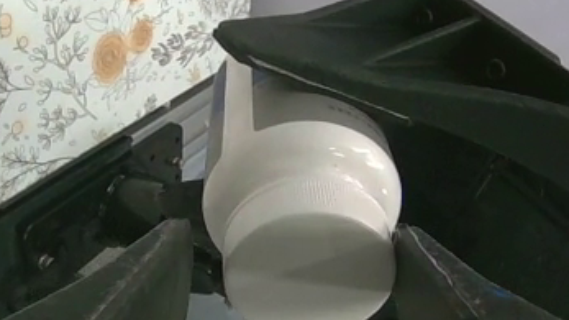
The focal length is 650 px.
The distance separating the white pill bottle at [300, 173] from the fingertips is 1.8 centimeters.
